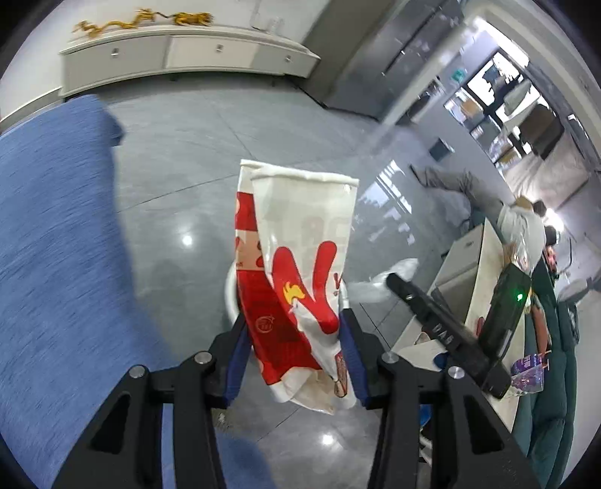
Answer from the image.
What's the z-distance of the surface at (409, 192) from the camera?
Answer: around 1.539 m
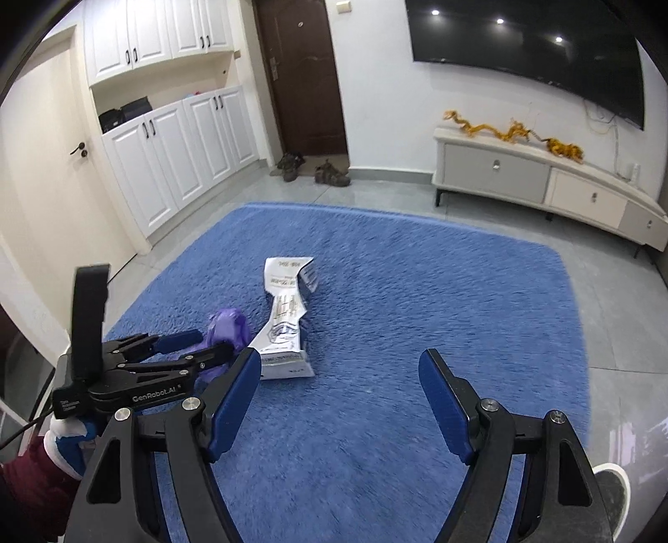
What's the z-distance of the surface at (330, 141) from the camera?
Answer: around 2.177 m
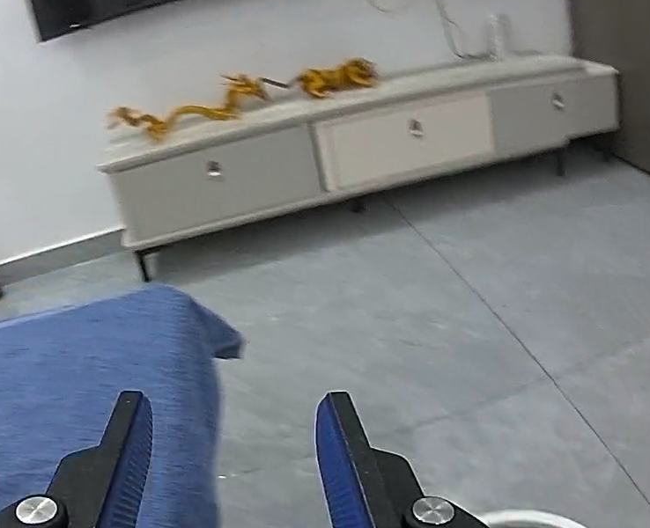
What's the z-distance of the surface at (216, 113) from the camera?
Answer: around 1.624 m
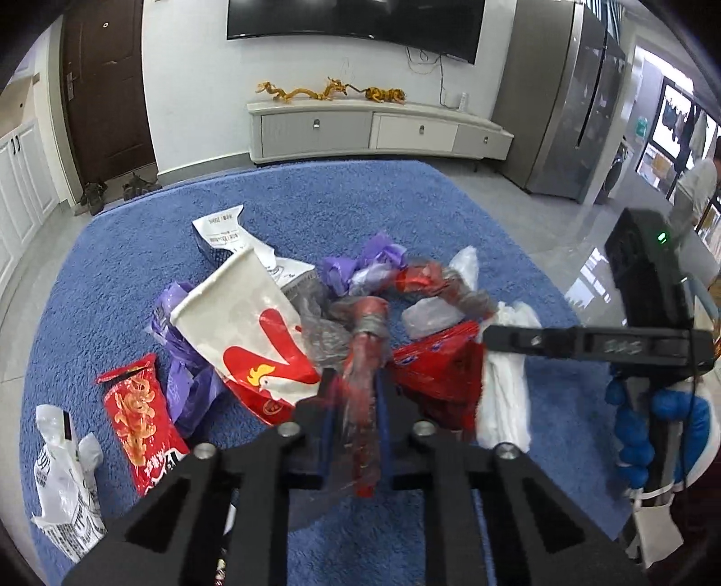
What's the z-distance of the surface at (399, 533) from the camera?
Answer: around 0.117 m
